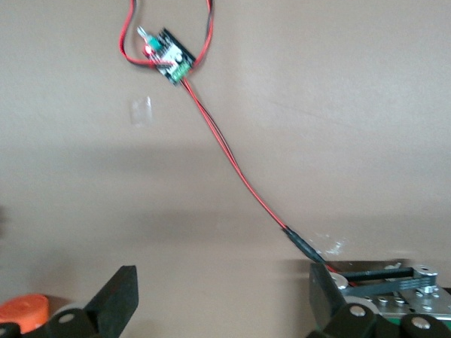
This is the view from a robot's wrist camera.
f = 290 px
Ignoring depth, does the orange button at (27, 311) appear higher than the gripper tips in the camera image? No.
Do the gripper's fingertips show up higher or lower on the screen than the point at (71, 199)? Lower.
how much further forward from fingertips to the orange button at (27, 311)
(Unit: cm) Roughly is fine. 14 cm.
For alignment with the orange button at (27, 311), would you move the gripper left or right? Left.
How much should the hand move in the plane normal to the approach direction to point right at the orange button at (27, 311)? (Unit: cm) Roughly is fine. Left: 22 cm, down: 11 cm.
